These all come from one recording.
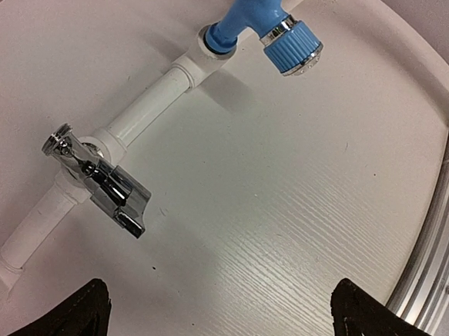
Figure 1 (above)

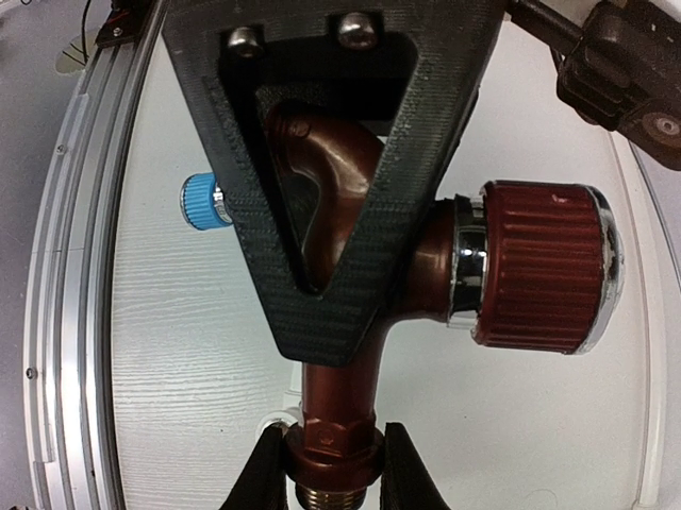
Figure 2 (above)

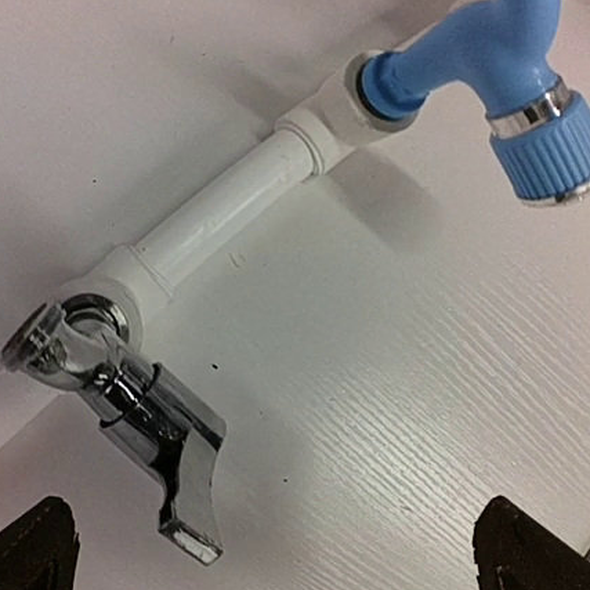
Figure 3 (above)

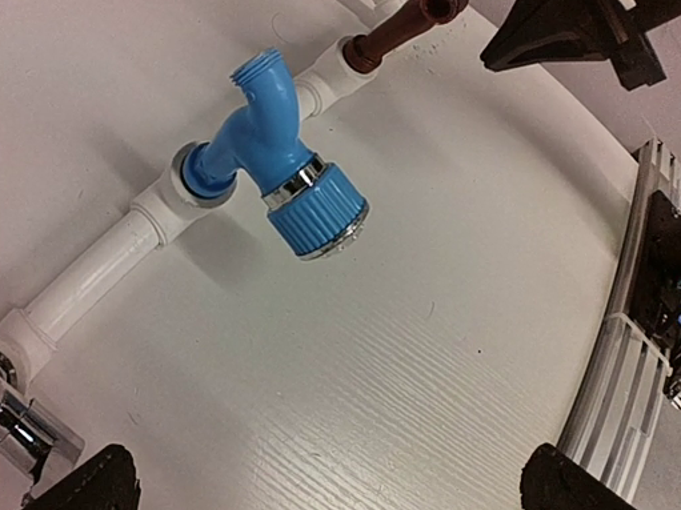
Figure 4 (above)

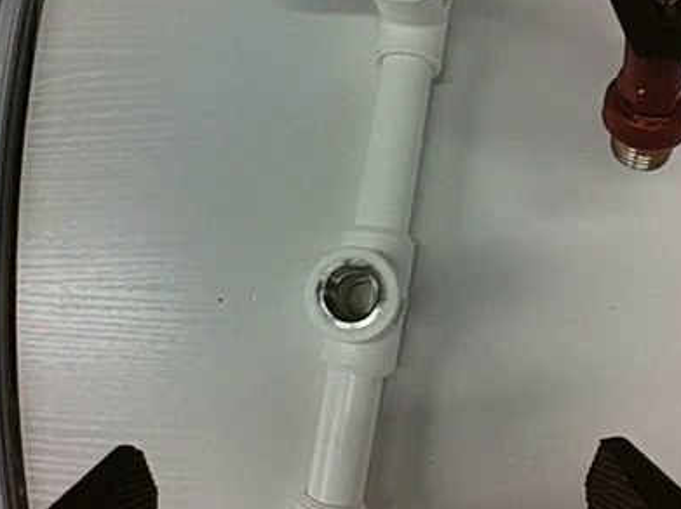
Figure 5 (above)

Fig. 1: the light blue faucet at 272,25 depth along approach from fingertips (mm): 119
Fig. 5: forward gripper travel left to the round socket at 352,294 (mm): 126
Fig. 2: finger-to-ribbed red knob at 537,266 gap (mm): 69
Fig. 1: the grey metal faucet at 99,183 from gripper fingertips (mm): 89
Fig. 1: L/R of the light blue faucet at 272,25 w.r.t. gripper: right
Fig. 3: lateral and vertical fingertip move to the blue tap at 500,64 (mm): 67 right, then 97 up
